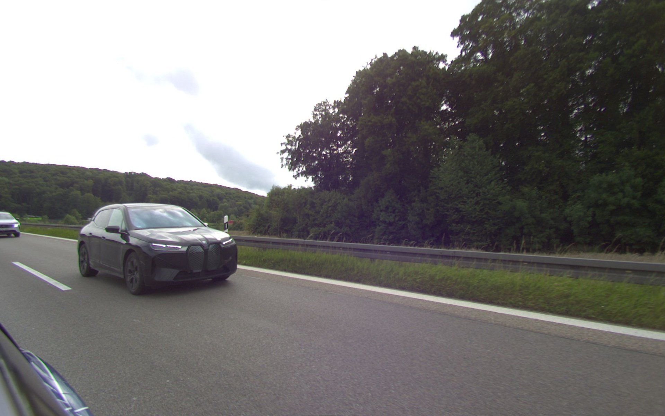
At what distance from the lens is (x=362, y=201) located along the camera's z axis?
5112cm

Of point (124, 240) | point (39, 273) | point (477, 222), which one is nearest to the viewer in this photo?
point (124, 240)

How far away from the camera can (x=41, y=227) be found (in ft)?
94.2

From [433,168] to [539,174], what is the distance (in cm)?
1211

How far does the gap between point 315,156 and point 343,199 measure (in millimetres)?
19369

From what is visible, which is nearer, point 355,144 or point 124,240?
point 124,240

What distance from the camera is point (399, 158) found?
46839 mm

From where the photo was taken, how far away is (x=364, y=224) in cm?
5105

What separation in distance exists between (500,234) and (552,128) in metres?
15.9

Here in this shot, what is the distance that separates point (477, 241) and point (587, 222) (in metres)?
10.8

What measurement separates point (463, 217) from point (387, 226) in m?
9.95

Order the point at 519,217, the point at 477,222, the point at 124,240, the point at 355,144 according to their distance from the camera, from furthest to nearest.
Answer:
the point at 355,144 > the point at 477,222 > the point at 519,217 > the point at 124,240

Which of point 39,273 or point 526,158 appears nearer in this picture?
point 39,273

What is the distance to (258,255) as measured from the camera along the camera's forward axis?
386 inches

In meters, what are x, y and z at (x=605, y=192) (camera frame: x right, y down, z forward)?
(26.44, -1.27, 32.83)

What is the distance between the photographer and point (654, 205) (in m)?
30.7

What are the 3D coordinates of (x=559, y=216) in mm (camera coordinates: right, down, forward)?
(24669, 974, 36638)

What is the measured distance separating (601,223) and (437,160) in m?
18.4

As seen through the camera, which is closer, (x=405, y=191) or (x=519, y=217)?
(x=519, y=217)

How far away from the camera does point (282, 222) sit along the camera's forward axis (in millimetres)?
60702

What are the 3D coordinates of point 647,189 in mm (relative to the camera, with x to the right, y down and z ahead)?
(29686, -1599, 32001)

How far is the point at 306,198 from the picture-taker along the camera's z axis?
5622 centimetres

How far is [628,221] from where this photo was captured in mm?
32169
